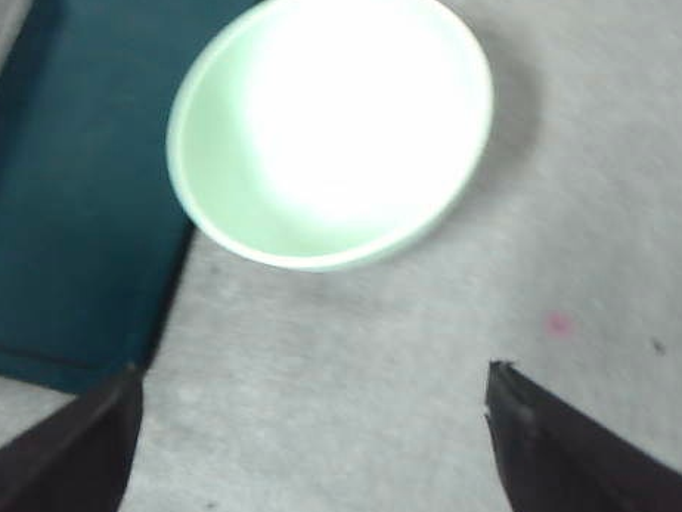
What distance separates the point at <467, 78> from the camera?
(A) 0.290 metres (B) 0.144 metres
(A) 0.290 metres
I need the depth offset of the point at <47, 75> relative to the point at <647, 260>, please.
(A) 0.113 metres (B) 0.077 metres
(A) 0.113 metres
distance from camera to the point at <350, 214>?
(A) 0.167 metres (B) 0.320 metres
(B) 0.320 metres
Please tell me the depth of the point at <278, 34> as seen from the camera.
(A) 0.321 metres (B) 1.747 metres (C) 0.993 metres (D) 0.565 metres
(A) 0.321 metres
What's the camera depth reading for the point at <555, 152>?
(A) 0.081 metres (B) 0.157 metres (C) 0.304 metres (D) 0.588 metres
(C) 0.304 metres
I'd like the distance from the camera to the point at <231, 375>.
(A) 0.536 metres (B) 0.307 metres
(B) 0.307 metres
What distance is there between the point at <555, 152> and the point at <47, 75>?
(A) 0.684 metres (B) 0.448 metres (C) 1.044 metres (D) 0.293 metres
(D) 0.293 metres
